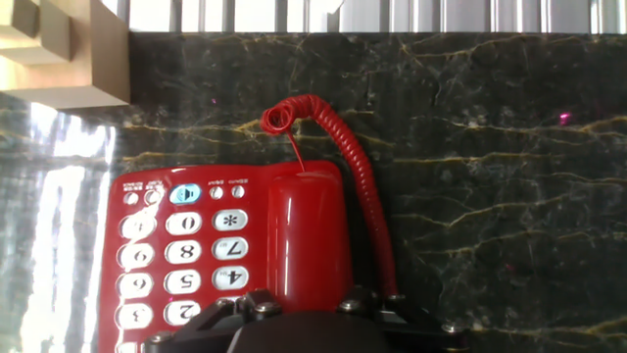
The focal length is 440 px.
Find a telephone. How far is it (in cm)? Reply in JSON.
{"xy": [222, 231], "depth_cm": 28.6}
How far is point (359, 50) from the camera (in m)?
0.331
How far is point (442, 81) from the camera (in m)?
0.330
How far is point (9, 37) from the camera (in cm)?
23.4
